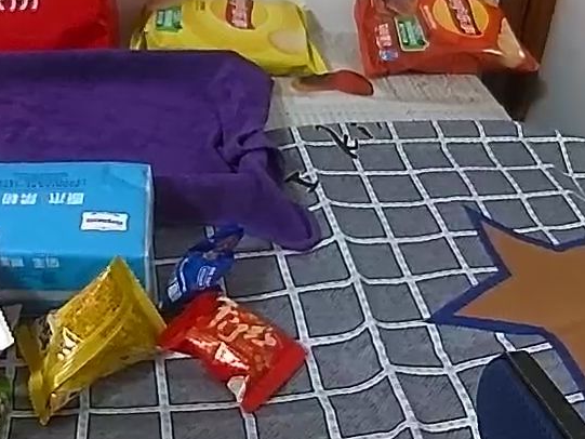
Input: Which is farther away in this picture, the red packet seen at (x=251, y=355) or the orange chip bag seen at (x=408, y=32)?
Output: The orange chip bag.
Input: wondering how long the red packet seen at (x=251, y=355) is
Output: Approx. 69mm.
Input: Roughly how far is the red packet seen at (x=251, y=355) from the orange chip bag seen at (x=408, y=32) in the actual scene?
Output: Approx. 439mm.
